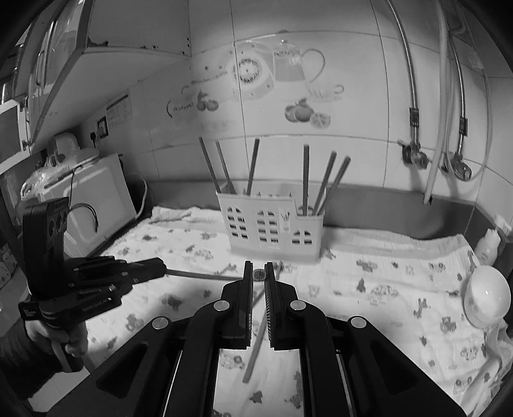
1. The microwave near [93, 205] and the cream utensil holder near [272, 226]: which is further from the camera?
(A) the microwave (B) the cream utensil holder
(A)
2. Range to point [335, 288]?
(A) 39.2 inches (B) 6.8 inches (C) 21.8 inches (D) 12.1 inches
(D)
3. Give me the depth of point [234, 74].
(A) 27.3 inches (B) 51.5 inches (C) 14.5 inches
(C)
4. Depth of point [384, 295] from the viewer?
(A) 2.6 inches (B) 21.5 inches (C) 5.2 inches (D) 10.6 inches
(D)
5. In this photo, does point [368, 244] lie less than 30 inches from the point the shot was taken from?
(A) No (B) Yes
(B)
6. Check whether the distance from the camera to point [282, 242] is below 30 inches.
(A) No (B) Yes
(B)
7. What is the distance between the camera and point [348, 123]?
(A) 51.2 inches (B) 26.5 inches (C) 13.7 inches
(C)
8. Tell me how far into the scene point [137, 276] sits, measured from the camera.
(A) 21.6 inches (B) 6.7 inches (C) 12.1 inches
(B)
